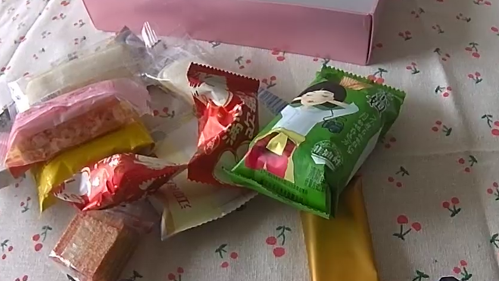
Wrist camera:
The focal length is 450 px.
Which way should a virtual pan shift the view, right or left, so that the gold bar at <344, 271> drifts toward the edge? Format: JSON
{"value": "left"}
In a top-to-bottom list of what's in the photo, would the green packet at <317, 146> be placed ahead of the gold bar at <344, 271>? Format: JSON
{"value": "yes"}
